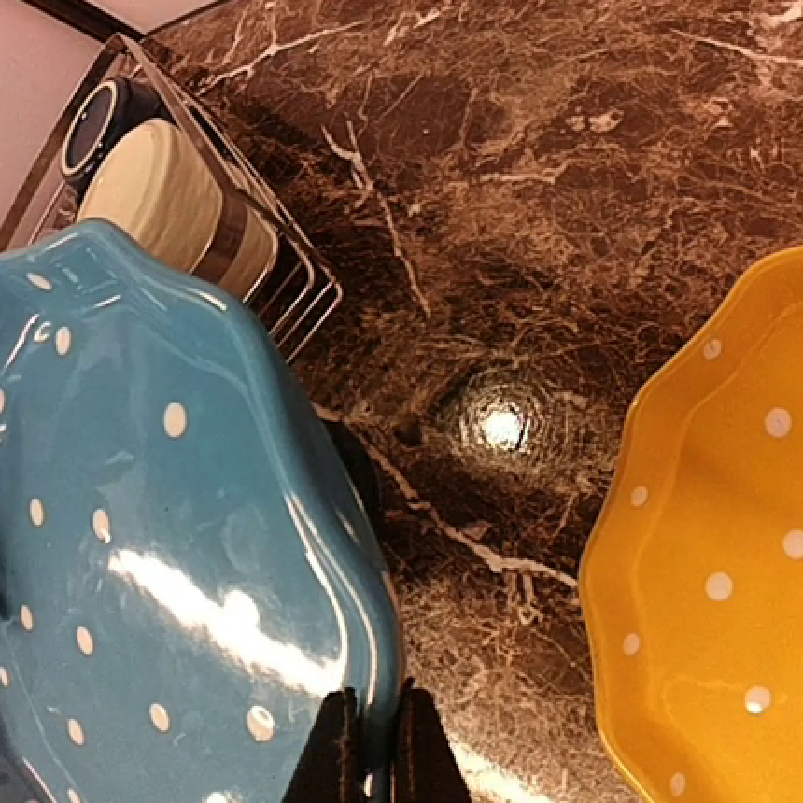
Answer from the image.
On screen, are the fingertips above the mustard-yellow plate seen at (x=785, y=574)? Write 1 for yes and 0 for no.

0.

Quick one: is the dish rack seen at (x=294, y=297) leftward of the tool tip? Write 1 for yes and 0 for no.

1

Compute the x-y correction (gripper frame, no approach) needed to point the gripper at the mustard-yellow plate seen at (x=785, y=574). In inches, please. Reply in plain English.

Aligning the claw with the mustard-yellow plate seen at (x=785, y=574) in the gripper's frame takes 4.4 inches right and 0.8 inches down.

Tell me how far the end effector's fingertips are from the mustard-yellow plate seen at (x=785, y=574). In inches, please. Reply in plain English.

The gap from the gripper tips to the mustard-yellow plate is around 4.9 inches.

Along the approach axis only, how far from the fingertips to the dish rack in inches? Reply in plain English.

Looking down the gripper's axis, the fingertips are behind the dish rack by 9.6 inches.

